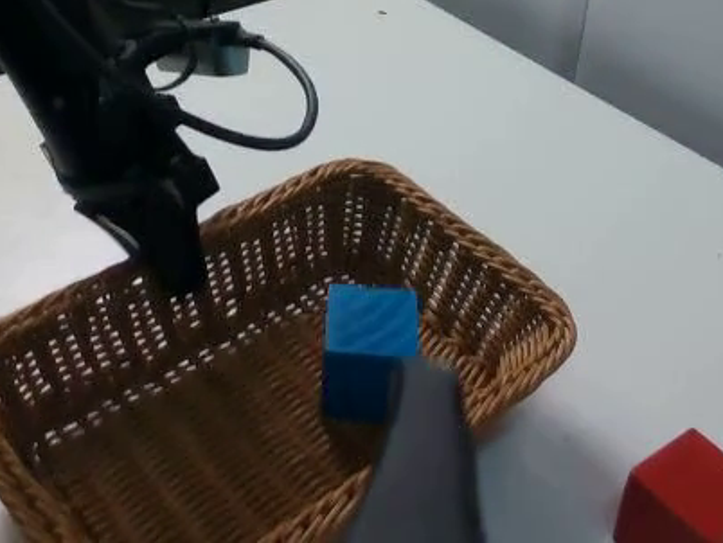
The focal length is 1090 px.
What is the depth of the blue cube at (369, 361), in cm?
58.6
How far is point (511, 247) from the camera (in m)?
0.754
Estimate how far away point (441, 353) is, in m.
0.655
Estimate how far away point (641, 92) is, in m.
0.963
